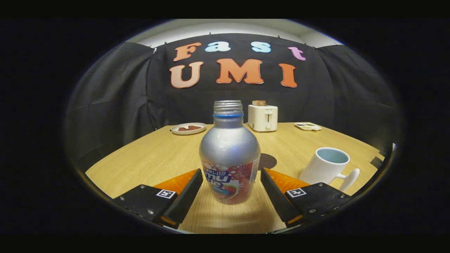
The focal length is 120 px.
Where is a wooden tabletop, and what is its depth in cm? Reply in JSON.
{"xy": [154, 158], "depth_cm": 29.0}
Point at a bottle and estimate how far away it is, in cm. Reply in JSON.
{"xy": [229, 154], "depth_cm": 10.5}
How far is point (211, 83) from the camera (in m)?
0.709
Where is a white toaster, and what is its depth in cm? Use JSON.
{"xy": [262, 117], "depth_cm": 51.2}
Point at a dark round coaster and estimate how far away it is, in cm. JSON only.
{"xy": [268, 161], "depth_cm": 26.7}
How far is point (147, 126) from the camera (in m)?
0.721
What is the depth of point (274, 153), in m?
0.311
